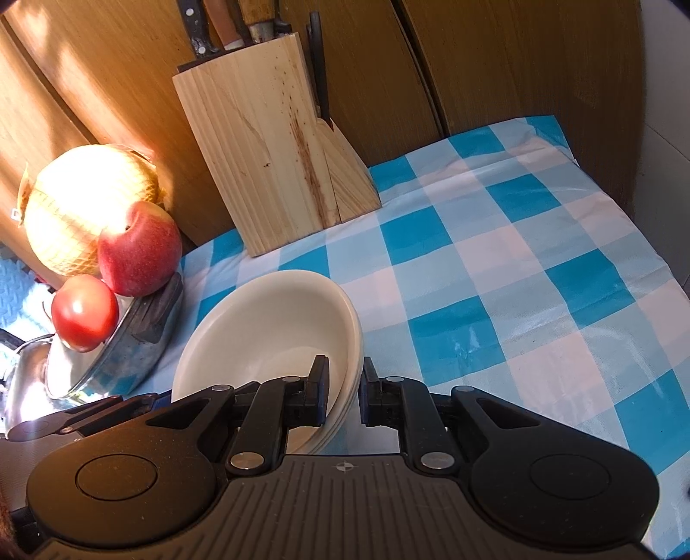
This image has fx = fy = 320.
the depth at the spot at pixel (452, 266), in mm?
245 mm or so.
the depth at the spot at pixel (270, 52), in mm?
200 mm or so.
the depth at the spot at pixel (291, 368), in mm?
173 mm or so.
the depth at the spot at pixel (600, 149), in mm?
345 mm or so.
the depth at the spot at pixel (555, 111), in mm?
307 mm or so.
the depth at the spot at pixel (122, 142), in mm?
294 mm or so.
